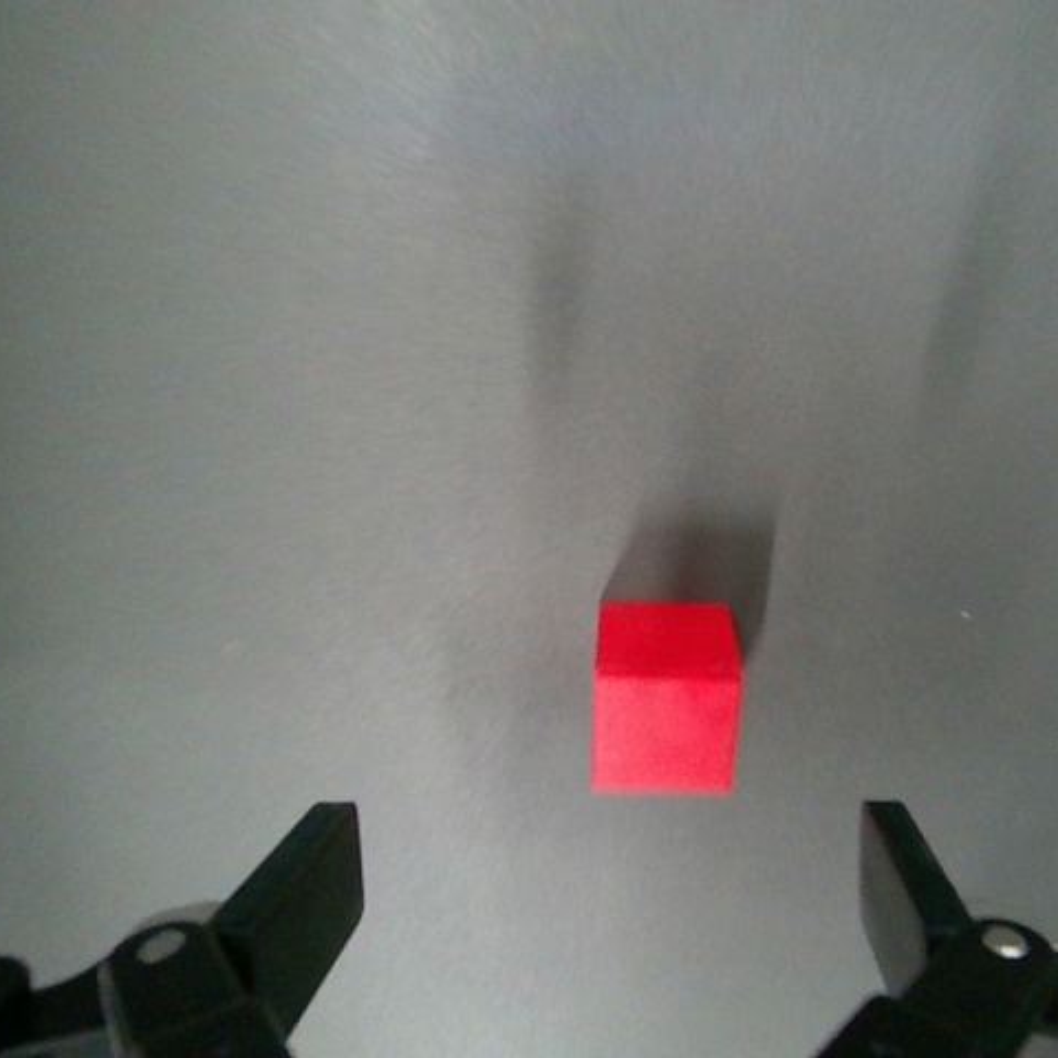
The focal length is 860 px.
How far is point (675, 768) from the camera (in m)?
0.209
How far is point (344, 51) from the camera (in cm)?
17.9
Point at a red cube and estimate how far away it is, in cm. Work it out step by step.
Location: (666, 660)
Edges: (665, 791), (669, 601)
Apparent size = √((669 - 665)² + (791 - 601)²) = 190 px
Real size ≈ 4.9 cm
Depth = focal length · real size / apparent size = 860 · 4.9 / 190 = 22.2 cm
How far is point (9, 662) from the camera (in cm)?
23.8
